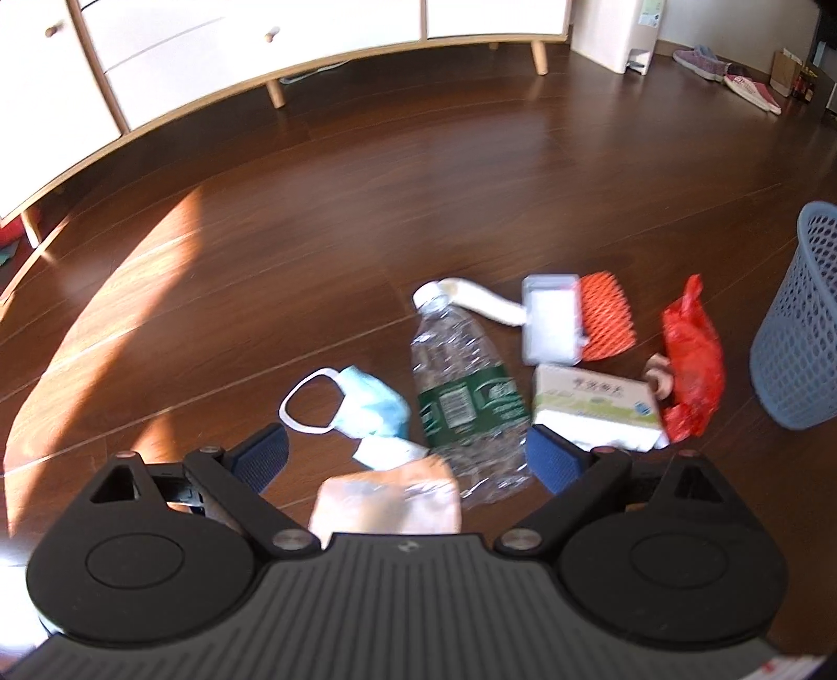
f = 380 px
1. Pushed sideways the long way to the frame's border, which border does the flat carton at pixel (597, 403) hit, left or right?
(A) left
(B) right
A
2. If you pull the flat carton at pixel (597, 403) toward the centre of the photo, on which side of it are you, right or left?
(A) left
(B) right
A
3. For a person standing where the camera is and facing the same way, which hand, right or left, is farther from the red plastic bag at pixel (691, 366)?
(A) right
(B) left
B
